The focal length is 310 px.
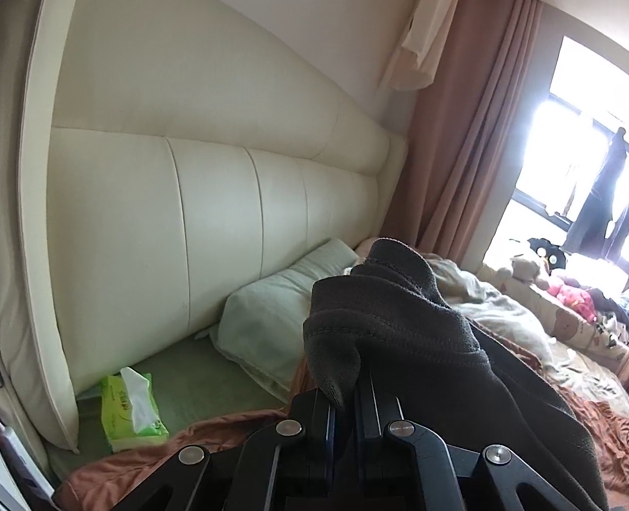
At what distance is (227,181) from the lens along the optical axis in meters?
0.593

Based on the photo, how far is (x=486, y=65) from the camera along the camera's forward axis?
1373mm

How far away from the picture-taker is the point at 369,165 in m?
1.455

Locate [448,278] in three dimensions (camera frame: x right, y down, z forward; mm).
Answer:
(551, 89, 1209)

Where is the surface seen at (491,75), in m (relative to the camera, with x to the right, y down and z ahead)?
(0.962, -1.056, 1.367)

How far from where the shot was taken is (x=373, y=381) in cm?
10.7

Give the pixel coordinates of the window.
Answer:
[589,169]

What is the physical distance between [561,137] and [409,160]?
1443 mm

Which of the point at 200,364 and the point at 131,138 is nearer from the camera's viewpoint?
the point at 131,138

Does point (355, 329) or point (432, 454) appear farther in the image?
point (355, 329)

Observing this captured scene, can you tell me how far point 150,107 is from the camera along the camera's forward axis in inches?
15.64

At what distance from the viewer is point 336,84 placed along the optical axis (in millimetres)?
922

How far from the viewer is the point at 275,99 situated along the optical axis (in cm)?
65.2

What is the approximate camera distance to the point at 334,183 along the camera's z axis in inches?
43.89

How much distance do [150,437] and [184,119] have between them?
501mm

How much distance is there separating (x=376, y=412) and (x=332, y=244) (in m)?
0.966

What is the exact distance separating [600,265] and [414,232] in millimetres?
1798

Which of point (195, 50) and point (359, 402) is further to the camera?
point (195, 50)
